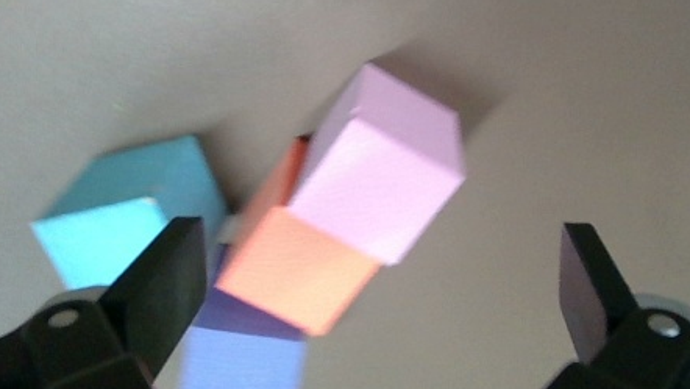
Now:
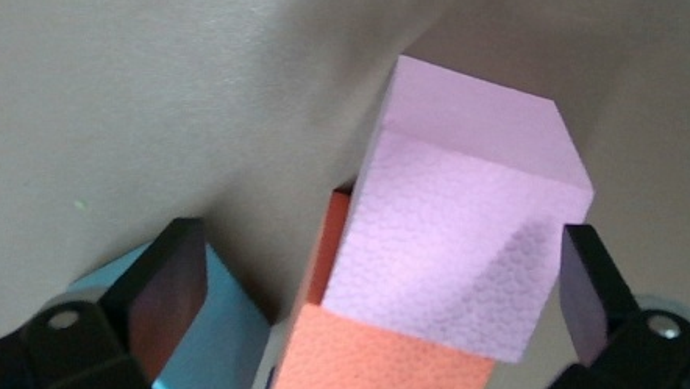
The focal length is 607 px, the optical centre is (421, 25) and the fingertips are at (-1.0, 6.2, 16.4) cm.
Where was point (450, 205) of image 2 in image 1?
[379, 169]
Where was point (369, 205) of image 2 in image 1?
[330, 160]
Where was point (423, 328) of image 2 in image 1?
[345, 237]
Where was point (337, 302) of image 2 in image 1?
[297, 209]
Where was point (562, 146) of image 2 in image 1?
[453, 145]
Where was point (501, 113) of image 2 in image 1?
[421, 116]
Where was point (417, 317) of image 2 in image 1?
[343, 230]
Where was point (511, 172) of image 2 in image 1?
[419, 157]
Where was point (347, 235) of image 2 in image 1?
[311, 174]
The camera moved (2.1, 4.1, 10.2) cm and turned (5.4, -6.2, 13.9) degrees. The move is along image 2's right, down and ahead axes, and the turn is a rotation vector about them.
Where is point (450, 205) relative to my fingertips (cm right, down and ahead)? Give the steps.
Same point in image 1: (379, 169)
Lens distortion: small
With the camera's turn undone = (379, 169) rotated by (-5.4, 6.2, -13.9) degrees = (488, 229)
Parallax in x = 488 − 450 = 38 px
Pixels from centre = 488 − 421 = 67 px
Depth = (focal length × move right − pixels from centre × move ahead) / parallax = (607 × 2.1 − 67 × 10.2) / 38 = (1274.7 − 683.4) / 38 = 591.3 / 38 = 15.6 cm
Right of the camera = (x − centre x) × depth / focal length = (450 − 421) × 15.6 / 607 = 0.7 cm
Down from the camera = (y − centre y) × depth / focal length = (205 − 25) × 15.6 / 607 = 4.6 cm
From the fingertips = (right, down, depth) − fingertips = (0.7, 4.6, 15.6) − (-1.0, 6.2, 16.4) = (1.7, -1.6, -0.8) cm
Between the fingers? maybe
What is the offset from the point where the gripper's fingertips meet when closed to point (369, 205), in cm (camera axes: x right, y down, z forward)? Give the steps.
Same point in image 1: (330, 160)
Lens distortion: small
With the camera's turn undone = (330, 160) rotated by (-5.4, 6.2, -13.9) degrees = (437, 230)
Parallax in x = 437 − 369 = 68 px
Pixels from centre = 437 − 421 = 16 px
Depth = (focal length × move right − pixels from centre × move ahead) / parallax = (607 × 2.1 − 16 × 10.2) / 68 = (1274.7 − 163.2) / 68 = 1111.5 / 68 = 16.3 cm
Right of the camera = (x − centre x) × depth / focal length = (369 − 421) × 16.3 / 607 = -1.4 cm
Down from the camera = (y − centre y) × depth / focal length = (205 − 25) × 16.3 / 607 = 4.8 cm
From the fingertips = (right, down, depth) − fingertips = (-1.4, 4.8, 16.3) − (-1.0, 6.2, 16.4) = (-0.4, -1.4, -0.1) cm
Between the fingers? maybe
